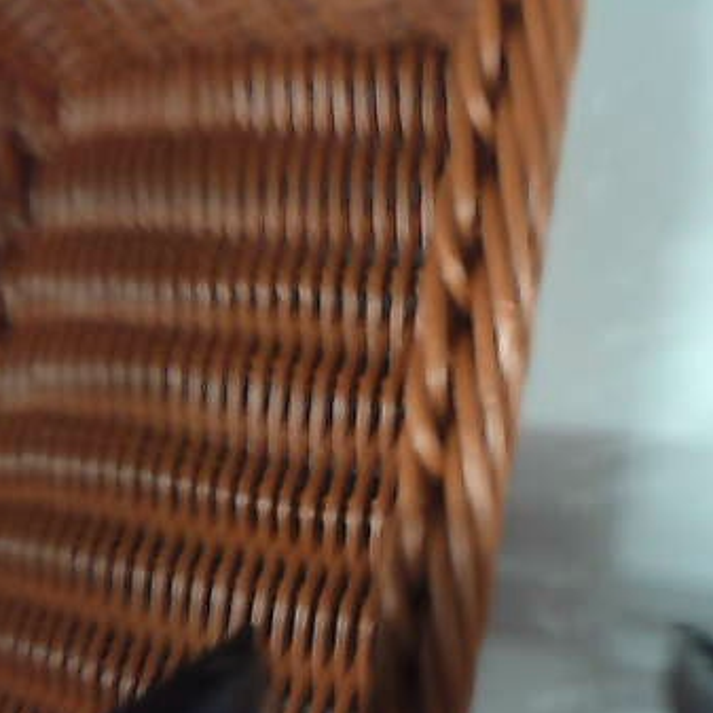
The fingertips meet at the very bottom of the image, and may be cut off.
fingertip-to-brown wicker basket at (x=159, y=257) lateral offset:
left 7.1 centimeters
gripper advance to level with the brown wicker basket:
11.7 centimeters
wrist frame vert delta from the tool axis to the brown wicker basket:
up 3.8 centimeters
